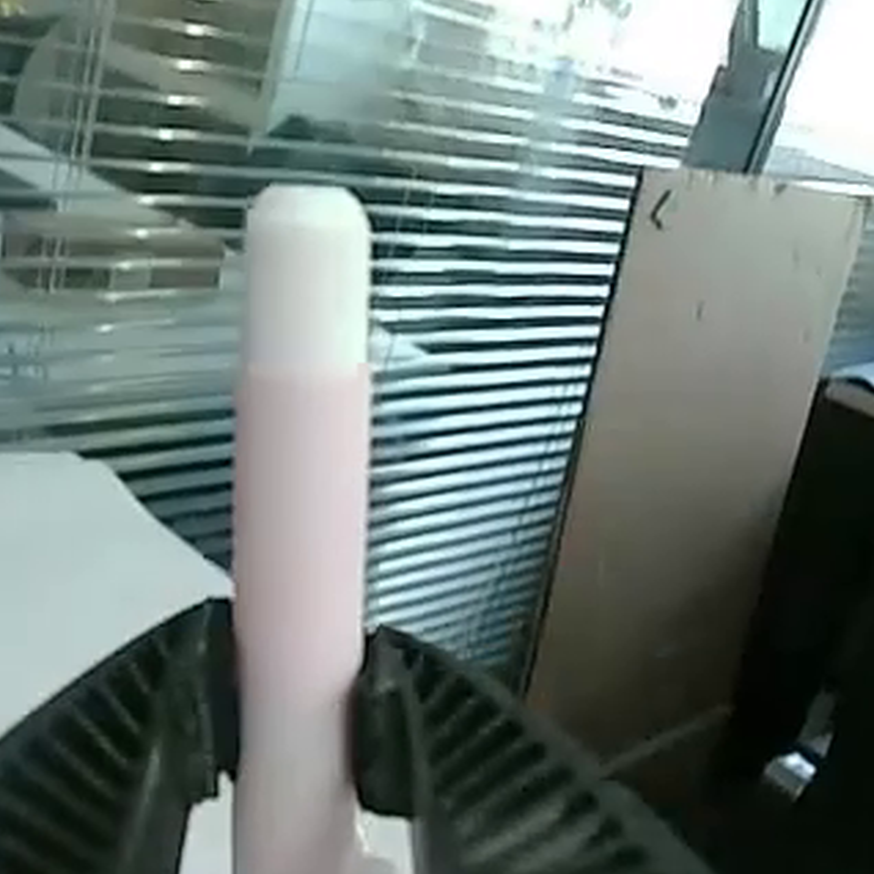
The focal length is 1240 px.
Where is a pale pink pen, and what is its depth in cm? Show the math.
Position in the image: (309, 237)
Opposite edges: (237, 647), (361, 650)
Apparent span = sqrt((361 - 237)**2 + (650 - 647)**2) = 124 px
True span ~ 1.3 cm
Distance = focal length * true span / apparent span = 1240 * 1.3 / 124 = 13.0 cm
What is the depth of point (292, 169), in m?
0.888
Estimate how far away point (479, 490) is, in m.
1.183
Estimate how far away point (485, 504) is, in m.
1.194
